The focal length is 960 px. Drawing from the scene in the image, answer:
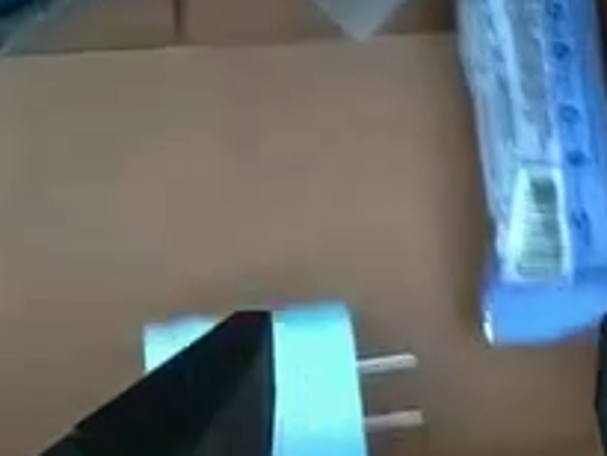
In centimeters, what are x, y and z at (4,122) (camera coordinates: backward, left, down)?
(-22.5, 6.9, -2.4)

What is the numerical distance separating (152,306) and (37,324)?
0.026 meters

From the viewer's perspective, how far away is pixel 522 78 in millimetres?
221

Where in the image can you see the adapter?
[282, 398]

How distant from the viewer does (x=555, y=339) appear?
236 millimetres

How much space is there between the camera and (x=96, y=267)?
0.227 metres

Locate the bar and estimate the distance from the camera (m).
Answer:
(549,105), 0.221 m

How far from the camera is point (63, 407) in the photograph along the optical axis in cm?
22.6

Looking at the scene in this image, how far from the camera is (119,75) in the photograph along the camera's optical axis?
0.751ft

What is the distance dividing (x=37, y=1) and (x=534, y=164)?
0.393 ft

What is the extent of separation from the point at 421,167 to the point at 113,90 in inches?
3.03

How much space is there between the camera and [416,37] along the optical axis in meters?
0.241

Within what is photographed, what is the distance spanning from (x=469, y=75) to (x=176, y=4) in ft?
0.237

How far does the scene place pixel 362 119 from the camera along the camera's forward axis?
23.8 cm

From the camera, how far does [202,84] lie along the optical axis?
23.2 centimetres

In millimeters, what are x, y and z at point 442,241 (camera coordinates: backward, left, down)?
(-240, -35, 3)
